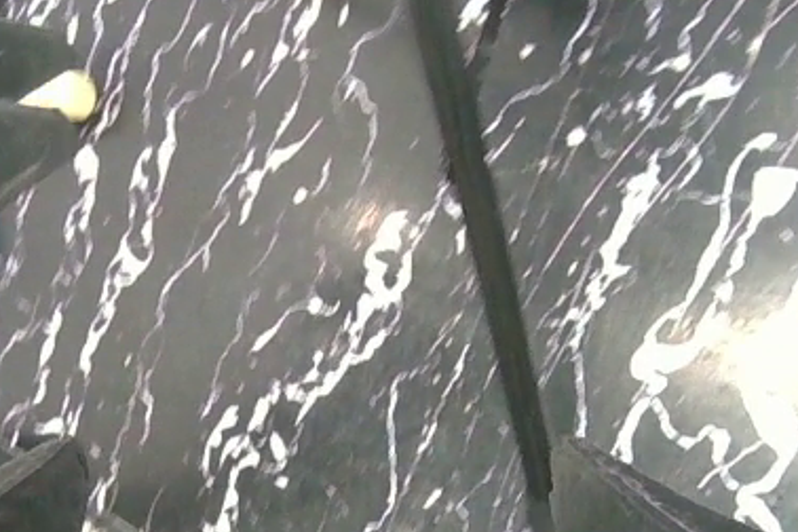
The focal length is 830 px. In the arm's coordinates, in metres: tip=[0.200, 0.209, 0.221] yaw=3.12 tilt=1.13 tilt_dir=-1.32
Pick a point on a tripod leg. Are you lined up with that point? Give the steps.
Tripod leg: pixel (471, 174)
Going straight down, the gripper lands at: (584, 491)
Gap right in the picture ≈ 0.000 m
Gap up in the picture ≈ 0.089 m
Picture right, in the arm's axes = (cos(yaw), sin(yaw)) = (cos(3.12), sin(3.12)) = (-1.000, 0.022)
Picture up, in the arm's axes = (-sin(yaw), cos(yaw)) = (-0.022, -1.000)
Move = gap right × picture right + gap up × picture up = 0.000 × (-1.000, 0.022) + 0.089 × (-0.022, -1.000) = (-0.002, -0.089) m
Goal = tip + move = (0.200, 0.209) + (-0.002, -0.089) = (0.198, 0.120) m
Length of the move = √((-0.002)² + (-0.089)²) = 0.089 m
Lined up (within 0.02 m)? 0.089 ≥ 0.02, so no
